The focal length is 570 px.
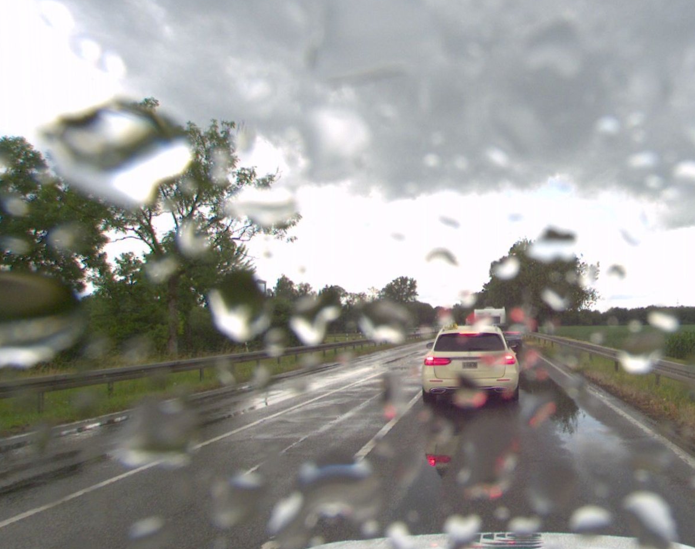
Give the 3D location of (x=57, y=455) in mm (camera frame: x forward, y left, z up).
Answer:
(12136, 5189, -3409)

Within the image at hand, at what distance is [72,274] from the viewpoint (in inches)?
1256

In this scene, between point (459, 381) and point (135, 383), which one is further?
point (135, 383)

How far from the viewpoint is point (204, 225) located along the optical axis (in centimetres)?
2563

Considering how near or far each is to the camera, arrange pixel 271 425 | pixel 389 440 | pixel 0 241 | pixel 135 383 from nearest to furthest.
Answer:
pixel 389 440 → pixel 271 425 → pixel 135 383 → pixel 0 241

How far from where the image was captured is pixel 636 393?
32.5 ft

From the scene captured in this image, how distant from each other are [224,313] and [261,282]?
1753 centimetres

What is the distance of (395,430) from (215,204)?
1915cm

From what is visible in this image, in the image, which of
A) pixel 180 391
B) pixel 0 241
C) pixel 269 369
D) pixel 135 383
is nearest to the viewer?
pixel 180 391

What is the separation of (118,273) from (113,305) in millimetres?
2919

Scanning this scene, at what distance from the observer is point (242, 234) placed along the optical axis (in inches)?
1102

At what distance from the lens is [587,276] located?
54870mm

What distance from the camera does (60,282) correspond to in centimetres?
3136

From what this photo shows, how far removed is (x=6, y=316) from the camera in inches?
1383

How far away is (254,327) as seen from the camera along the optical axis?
182ft

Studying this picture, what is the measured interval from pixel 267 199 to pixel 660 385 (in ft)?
63.8

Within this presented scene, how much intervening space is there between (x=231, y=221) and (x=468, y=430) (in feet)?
75.6

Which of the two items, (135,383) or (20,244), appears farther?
(20,244)

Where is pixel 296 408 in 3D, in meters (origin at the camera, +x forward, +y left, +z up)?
(11.08, 0.82, -2.49)

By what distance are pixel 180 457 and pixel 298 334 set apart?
5431 cm

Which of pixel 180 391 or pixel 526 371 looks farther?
pixel 180 391

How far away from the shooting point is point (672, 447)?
590cm

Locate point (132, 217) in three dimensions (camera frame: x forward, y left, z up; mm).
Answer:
(24663, 7702, 2037)
